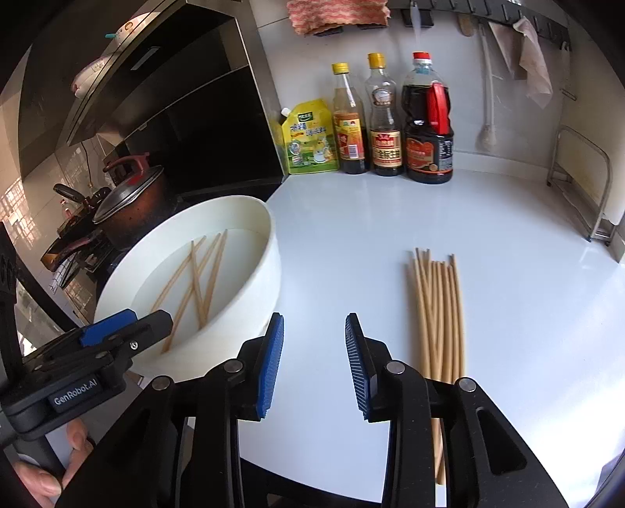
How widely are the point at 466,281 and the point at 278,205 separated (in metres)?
0.361

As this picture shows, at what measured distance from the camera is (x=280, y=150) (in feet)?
1.698

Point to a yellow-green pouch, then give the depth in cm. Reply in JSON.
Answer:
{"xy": [311, 139], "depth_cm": 50.5}

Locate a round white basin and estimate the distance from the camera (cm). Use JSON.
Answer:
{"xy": [270, 274], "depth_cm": 23.4}

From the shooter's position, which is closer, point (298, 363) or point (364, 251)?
point (298, 363)

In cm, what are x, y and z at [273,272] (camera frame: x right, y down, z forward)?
(-4.2, 0.6, 24.3)

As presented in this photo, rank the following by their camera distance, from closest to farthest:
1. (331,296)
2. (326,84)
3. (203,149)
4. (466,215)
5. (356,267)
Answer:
(331,296) → (356,267) → (466,215) → (326,84) → (203,149)

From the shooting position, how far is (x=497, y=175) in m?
0.399

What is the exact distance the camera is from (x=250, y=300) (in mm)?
206

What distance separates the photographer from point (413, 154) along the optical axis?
1.294 ft

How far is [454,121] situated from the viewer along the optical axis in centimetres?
38.3

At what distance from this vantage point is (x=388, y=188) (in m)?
0.427

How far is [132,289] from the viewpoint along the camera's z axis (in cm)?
31.9

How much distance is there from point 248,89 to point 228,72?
69 millimetres

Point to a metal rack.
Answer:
(608,180)

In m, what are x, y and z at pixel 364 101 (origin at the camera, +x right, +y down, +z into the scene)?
(0.101, -0.333, 0.393)

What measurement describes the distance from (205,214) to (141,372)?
11.07 inches

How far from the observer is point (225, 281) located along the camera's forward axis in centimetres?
29.6

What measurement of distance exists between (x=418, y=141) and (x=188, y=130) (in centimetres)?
56.6

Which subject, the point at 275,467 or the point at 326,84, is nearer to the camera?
the point at 275,467
